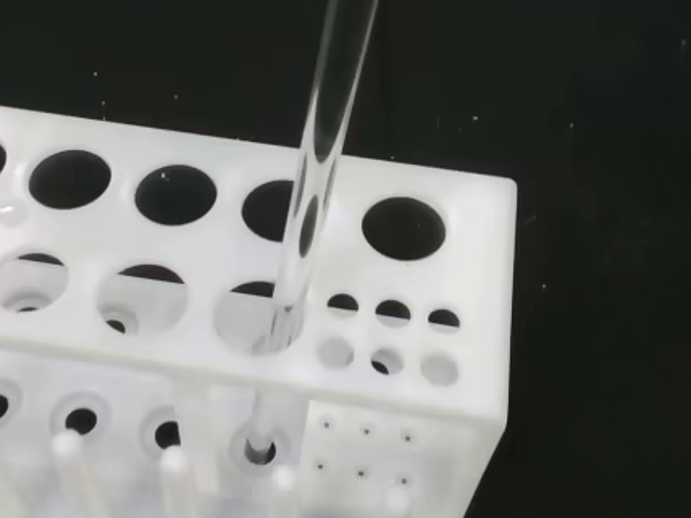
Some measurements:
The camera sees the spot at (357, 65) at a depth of 17.0 cm.
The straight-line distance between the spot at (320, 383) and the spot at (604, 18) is 26.8 cm.
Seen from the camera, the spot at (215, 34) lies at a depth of 40.9 cm.
